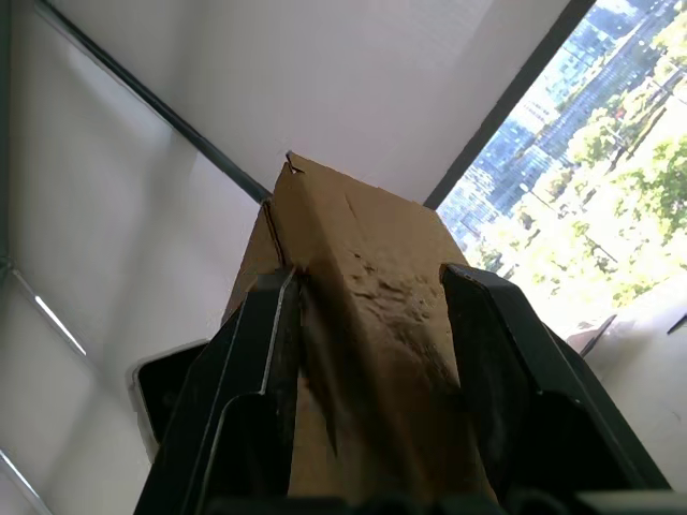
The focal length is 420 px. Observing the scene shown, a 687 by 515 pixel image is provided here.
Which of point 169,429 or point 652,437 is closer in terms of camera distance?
point 169,429

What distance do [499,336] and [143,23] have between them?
947mm

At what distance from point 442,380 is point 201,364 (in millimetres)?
50

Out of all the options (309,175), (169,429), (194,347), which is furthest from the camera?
(194,347)

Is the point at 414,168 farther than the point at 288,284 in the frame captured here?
Yes

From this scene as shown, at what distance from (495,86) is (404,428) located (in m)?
0.571

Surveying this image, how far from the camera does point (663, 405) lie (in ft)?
0.961

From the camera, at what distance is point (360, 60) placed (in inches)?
24.64

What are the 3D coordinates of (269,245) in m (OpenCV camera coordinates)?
(-0.020, -0.003, 0.121)

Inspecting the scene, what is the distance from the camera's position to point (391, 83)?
61.6 cm

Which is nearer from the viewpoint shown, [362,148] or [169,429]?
[169,429]

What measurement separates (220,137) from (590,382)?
32.69 inches

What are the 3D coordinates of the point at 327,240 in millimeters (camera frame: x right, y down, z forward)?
(-3, -3, 103)

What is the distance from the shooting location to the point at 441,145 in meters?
0.621

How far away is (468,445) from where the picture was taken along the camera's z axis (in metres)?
0.080

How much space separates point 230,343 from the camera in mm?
71

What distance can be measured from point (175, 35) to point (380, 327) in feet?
2.842

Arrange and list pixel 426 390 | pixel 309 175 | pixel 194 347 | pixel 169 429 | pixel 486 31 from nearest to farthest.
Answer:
1. pixel 169 429
2. pixel 426 390
3. pixel 309 175
4. pixel 194 347
5. pixel 486 31

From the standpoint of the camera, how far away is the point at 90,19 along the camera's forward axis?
2.758 ft

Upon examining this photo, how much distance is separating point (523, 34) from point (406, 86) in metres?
0.165

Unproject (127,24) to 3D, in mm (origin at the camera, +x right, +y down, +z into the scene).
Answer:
(-413, -449, 811)

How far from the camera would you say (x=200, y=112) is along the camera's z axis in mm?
813

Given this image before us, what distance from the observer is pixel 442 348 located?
0.097 m
